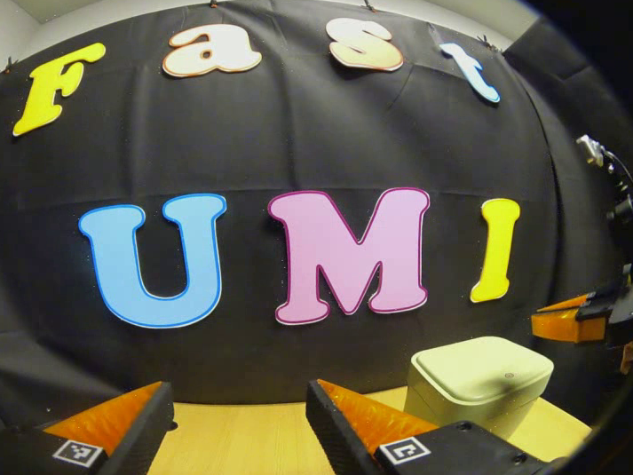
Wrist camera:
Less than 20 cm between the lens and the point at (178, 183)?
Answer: no
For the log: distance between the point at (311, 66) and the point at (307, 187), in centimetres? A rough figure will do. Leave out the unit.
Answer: 36
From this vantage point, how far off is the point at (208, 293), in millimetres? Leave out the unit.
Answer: 522
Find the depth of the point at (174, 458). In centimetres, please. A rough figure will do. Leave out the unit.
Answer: 37
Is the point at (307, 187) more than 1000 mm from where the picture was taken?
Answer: no
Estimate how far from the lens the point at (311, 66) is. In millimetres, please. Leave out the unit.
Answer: 578
